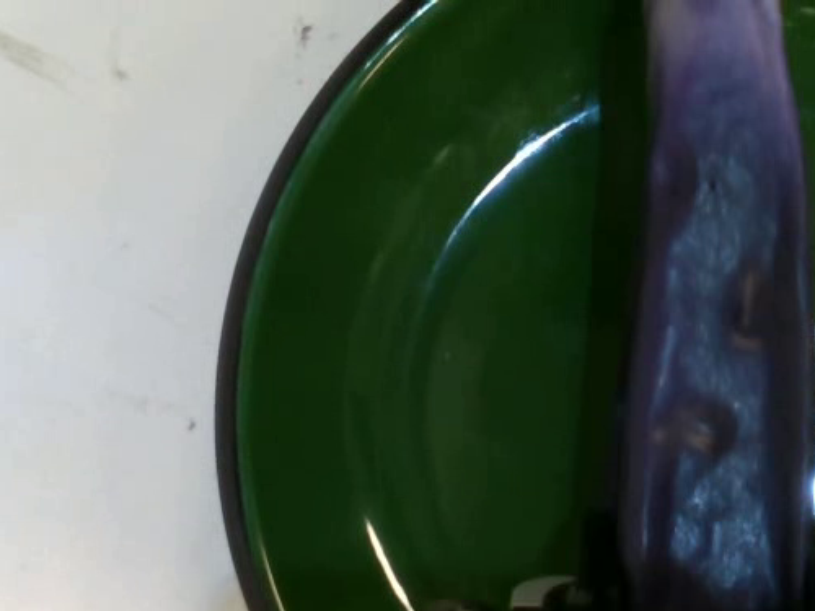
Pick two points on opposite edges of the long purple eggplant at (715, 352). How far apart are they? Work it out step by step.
Physical size ≈ 2.9 cm
Opposite edges: (633, 348), (814, 357)
Apparent size = √((814 - 633)² + (357 - 348)²) = 181 px
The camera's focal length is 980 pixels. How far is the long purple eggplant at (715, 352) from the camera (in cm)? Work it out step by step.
Distance = focal length · physical size / apparent size = 980 · 2.9 / 181 = 15.7 cm
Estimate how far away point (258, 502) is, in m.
0.20
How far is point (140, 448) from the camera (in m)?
0.23
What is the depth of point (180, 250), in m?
0.24
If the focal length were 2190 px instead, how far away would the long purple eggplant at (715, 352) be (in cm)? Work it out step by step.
Distance = focal length · physical size / apparent size = 2190 · 2.9 / 181 = 35.1 cm
